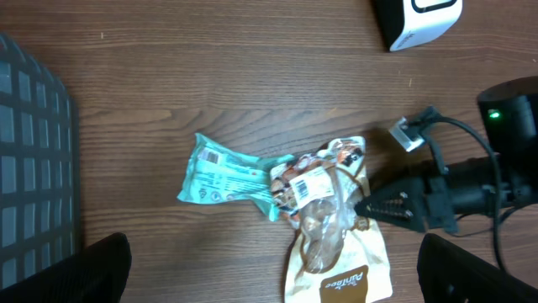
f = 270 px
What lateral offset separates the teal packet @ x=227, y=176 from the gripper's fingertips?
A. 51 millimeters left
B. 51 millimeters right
A. 51 millimeters left
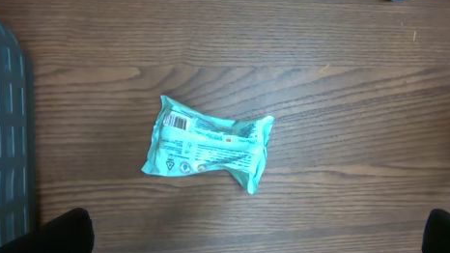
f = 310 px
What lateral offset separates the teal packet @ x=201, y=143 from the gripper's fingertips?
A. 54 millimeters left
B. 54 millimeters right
A. 54 millimeters left
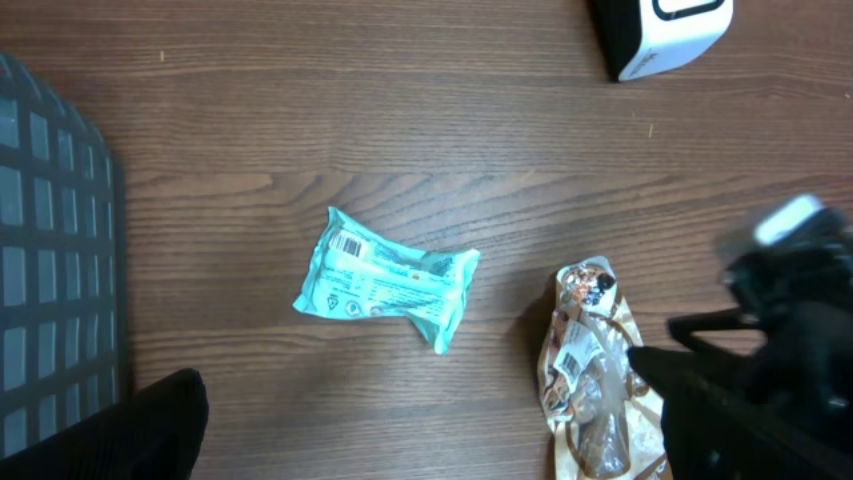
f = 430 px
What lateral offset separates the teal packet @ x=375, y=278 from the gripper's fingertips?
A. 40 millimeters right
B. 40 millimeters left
B. 40 millimeters left
